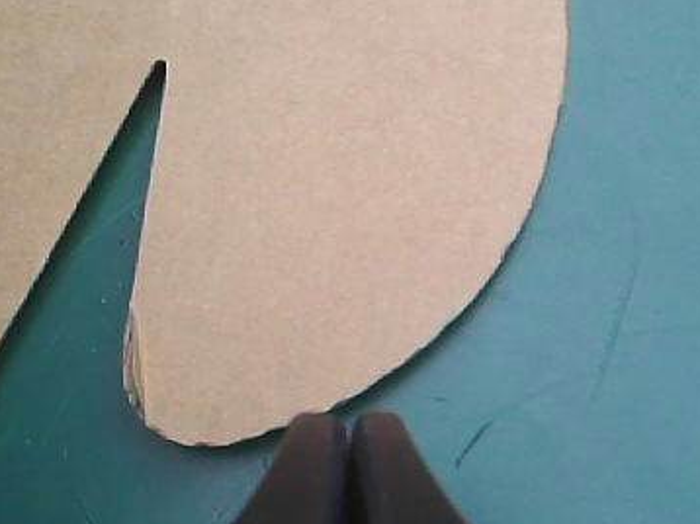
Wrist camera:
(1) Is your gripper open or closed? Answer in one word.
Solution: Closed
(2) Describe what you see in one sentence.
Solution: A piece of tan cardboard with a curved outline and a narrow V-shaped notch lies on a scuffed teal surface, with two dark gripper fingertips together at the bottom of the view.
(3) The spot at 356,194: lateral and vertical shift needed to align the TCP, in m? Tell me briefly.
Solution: 0.003 m right and 0.002 m up.
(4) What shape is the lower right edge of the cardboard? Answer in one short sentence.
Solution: It is a smooth, rounded curve.
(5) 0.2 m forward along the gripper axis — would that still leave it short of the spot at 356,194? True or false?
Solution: False
